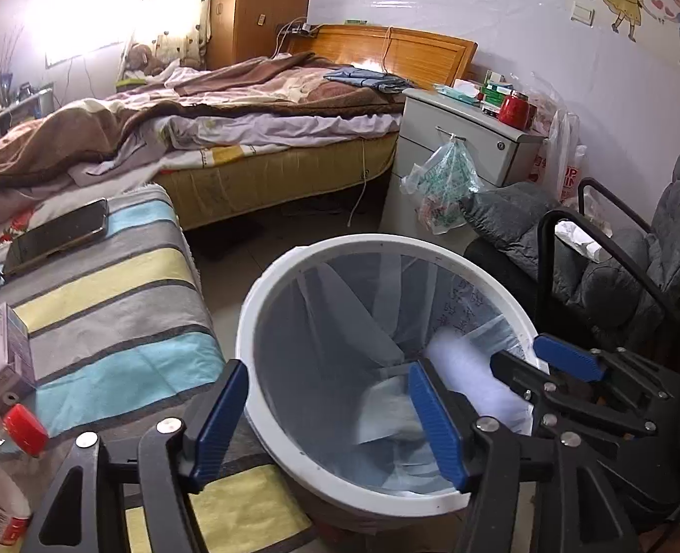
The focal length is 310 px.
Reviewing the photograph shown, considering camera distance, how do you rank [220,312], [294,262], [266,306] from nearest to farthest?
[266,306] < [294,262] < [220,312]

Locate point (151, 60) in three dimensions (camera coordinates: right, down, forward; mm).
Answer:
(-1511, -1782, 1666)

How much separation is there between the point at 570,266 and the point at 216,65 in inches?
102.45

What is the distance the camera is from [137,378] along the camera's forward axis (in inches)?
6.15

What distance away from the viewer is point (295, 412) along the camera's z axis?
216 millimetres

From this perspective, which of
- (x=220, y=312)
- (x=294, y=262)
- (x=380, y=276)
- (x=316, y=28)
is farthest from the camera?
(x=316, y=28)

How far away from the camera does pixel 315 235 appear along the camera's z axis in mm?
1124

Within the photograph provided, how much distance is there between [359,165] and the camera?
929 mm

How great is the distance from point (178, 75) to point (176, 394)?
1835 mm

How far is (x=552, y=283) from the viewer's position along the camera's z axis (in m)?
0.39

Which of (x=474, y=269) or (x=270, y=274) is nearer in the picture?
(x=270, y=274)

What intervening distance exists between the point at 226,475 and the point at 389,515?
0.09 meters

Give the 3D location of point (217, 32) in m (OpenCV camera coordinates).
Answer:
(-0.940, -1.933, 1.684)

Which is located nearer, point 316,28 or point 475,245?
point 475,245

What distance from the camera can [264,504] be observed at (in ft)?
0.40

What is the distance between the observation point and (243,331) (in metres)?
0.20

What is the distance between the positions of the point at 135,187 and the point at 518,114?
3.234 feet

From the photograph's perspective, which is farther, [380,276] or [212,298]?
[212,298]

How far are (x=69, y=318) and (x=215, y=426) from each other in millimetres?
207

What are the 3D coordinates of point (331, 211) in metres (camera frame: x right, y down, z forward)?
(-0.032, -0.258, 1.203)

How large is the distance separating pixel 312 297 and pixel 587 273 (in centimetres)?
43.9

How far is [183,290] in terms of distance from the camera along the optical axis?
22.1cm

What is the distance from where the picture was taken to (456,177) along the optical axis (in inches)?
30.25
